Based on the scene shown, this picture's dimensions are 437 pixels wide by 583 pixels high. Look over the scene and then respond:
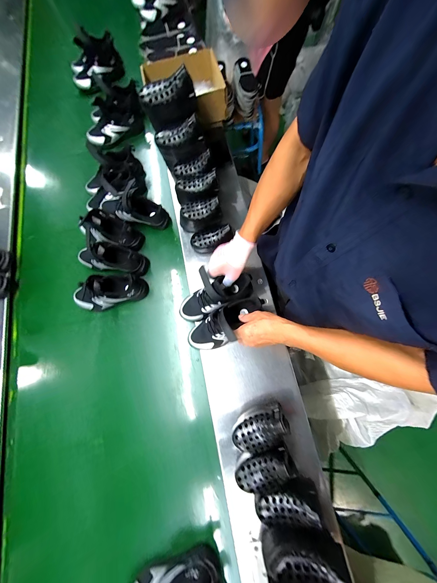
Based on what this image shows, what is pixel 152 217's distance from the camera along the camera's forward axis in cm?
65.0

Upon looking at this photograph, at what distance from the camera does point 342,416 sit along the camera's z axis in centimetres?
90.0

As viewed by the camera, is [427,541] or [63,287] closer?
[63,287]

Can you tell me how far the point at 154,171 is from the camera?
3.275 ft

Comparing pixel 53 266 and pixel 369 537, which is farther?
pixel 369 537

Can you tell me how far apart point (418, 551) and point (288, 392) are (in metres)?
1.388

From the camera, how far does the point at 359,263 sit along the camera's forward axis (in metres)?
0.242

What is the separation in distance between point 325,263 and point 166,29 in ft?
3.900

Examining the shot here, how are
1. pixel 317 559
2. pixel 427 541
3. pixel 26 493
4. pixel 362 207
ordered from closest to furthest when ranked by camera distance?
pixel 362 207
pixel 317 559
pixel 26 493
pixel 427 541

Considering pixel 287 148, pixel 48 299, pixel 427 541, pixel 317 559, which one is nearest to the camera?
pixel 287 148

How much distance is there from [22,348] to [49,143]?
0.800 meters

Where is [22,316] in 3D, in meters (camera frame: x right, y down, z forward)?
(-0.620, 0.080, 0.647)

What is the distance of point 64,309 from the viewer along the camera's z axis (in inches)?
26.51

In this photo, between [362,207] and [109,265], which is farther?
[109,265]

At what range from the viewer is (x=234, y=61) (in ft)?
3.049

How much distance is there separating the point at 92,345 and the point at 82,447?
0.874 feet

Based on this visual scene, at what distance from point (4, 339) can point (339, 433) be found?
137.5 cm

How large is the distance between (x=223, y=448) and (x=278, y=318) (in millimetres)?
370

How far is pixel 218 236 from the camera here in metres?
0.599

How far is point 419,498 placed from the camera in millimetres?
1146

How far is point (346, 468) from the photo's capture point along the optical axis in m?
1.135

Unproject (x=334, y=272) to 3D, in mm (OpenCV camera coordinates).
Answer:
(161, -26, 283)

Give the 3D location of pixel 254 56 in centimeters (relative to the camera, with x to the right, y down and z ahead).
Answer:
(15.3, -100.0, 87.2)
